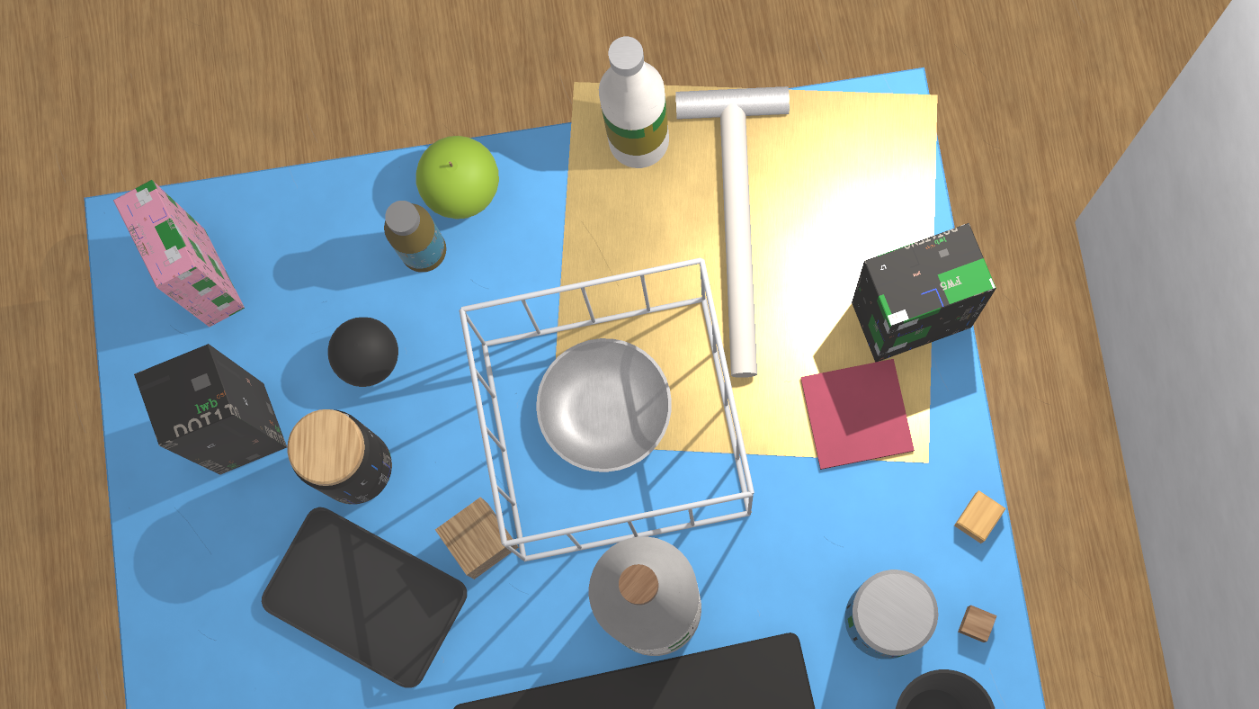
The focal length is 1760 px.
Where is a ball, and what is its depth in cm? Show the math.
Pixel: (362, 352)
Opposite edges: (338, 327), (387, 376)
Size in the image = √((387 − 338)² + (376 − 327)²) = 69 px
True size ≈ 6.6 cm
Distance = focal length × true size ÷ size in the image = 1760 × 6.6 ÷ 69 = 168.3 cm
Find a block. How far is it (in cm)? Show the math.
Pixel: (475, 538)
Opposite edges: (458, 513), (494, 564)
Size in the image = √((494 − 458)² + (564 − 513)²) = 62 px
True size ≈ 5.7 cm
Distance = focal length × true size ÷ size in the image = 1760 × 5.7 ÷ 62 = 161.8 cm
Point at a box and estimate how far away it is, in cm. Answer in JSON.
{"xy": [209, 410], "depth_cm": 151.0}
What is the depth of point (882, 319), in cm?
154.9
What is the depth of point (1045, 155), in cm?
249.4
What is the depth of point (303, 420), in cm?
155.8
